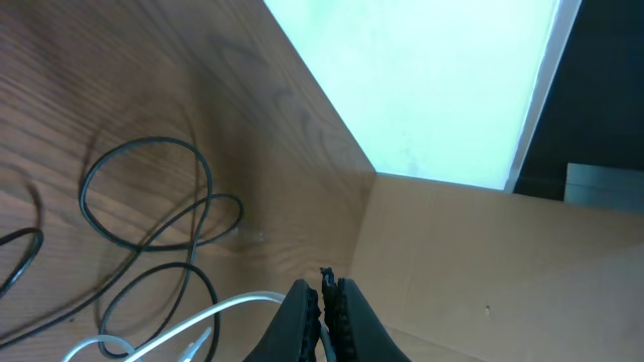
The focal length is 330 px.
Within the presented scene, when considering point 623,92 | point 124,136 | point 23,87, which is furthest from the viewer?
point 623,92

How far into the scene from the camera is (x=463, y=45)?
429 millimetres

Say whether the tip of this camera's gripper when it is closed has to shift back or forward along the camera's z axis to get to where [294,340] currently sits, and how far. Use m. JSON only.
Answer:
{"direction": "back", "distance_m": 0.034}

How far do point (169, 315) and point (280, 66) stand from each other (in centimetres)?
38.3

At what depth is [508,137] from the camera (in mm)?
612

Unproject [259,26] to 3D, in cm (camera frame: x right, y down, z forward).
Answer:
(-9.1, -21.7, 45.4)

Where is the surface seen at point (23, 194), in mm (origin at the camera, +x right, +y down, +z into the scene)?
(-235, 10, 252)

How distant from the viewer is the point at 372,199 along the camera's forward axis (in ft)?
3.252

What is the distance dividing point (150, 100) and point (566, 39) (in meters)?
0.499

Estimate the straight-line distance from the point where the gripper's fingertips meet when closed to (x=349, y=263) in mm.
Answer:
870

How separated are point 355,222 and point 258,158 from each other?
1.611 ft

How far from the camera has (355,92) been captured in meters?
0.620

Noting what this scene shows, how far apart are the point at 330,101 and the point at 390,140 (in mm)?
189

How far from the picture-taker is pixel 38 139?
0.837 ft

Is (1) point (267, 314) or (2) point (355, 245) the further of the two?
(2) point (355, 245)

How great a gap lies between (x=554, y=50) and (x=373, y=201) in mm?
634

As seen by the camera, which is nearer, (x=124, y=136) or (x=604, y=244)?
(x=124, y=136)

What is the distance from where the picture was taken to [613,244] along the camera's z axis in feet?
2.399

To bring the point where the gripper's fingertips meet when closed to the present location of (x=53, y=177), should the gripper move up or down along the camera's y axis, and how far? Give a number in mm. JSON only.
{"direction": "up", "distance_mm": 37}

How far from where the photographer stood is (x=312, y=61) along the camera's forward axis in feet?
1.860

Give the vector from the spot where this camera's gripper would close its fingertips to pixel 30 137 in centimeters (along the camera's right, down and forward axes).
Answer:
(-22.7, -6.8, 15.5)

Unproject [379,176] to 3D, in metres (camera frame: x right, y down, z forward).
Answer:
(0.171, -0.016, 1.010)

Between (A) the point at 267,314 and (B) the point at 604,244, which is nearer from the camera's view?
(A) the point at 267,314

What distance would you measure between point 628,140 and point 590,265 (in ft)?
0.970

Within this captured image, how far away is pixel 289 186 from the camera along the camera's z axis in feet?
1.933

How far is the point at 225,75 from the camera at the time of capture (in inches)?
16.38

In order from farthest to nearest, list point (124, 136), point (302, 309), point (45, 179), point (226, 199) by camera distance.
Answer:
point (226, 199), point (124, 136), point (45, 179), point (302, 309)
